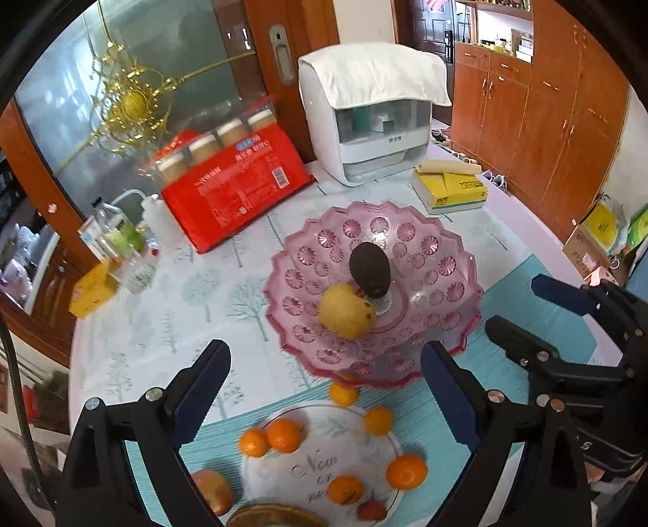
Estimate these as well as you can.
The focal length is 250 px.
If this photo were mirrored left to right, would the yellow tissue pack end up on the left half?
yes
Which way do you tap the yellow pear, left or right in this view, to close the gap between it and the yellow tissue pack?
right
